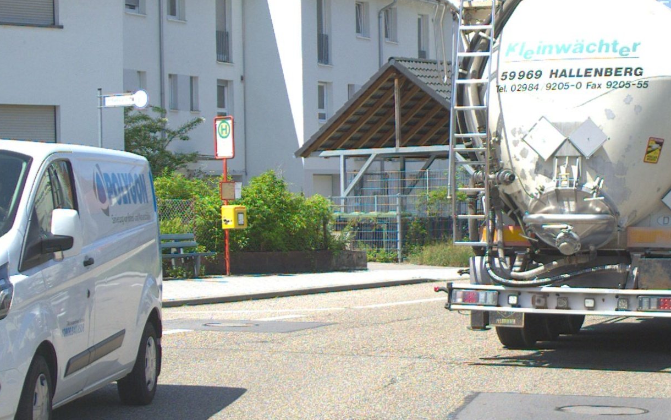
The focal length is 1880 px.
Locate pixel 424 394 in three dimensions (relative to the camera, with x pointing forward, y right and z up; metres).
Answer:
(15.56, 0.73, -1.52)

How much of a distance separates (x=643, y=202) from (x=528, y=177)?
1100 millimetres

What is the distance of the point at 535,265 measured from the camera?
18.3 m

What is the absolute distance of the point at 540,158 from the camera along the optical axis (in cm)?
1774

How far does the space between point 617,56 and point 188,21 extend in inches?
1490

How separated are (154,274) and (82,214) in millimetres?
2452

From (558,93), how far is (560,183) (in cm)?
82

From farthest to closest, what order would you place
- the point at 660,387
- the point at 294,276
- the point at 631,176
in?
the point at 294,276 > the point at 631,176 > the point at 660,387

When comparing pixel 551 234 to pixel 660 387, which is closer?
pixel 660 387

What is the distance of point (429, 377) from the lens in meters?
17.4

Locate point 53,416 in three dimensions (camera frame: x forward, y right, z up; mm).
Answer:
(11279, -1698, -1234)

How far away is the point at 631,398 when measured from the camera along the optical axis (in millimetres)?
15586

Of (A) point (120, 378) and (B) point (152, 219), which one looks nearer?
(A) point (120, 378)

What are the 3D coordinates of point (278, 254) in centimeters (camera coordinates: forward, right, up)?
(3631, -111, -86)

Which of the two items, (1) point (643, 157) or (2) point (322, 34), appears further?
(2) point (322, 34)

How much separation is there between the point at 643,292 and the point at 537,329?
2675 millimetres

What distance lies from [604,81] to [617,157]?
0.71m

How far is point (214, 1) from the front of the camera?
183 ft

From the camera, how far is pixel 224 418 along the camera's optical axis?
13665mm

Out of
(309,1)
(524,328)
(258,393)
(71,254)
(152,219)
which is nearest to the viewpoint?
(71,254)

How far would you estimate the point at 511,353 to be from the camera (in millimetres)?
19780

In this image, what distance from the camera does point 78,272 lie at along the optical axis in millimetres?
11891

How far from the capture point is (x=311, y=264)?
3696 centimetres
